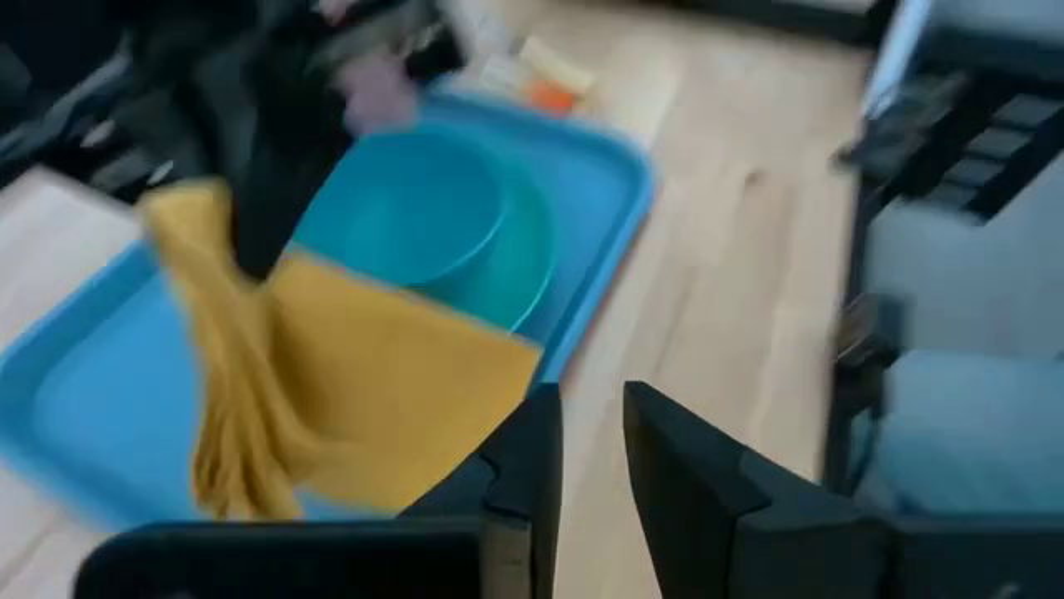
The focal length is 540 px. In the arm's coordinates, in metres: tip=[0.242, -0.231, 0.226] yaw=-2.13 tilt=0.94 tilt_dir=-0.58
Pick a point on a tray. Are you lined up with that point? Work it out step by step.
Tray: at (97, 368)
Where the gripper would land, going straight down: (542, 567)
Offset right in the picture ≈ -0.320 m
Offset up in the picture ≈ 0.130 m
Picture right, in the arm's axes = (cos(yaw), sin(yaw)) = (cos(-2.13), sin(-2.13)) = (-0.531, -0.848)
Picture up, in the arm's axes = (-sin(yaw), cos(yaw)) = (0.848, -0.531)
Move = offset right × picture right + offset up × picture up = -0.320 × (-0.531, -0.848) + 0.130 × (0.848, -0.531) = (0.280, 0.202) m
New position = tip + move = (0.242, -0.231) + (0.280, 0.202) = (0.522, -0.029) m
Distance to move = √(0.280² + 0.202²) = 0.345 m
Lined up (within 0.02 m)? 0.345 ≥ 0.02, so no
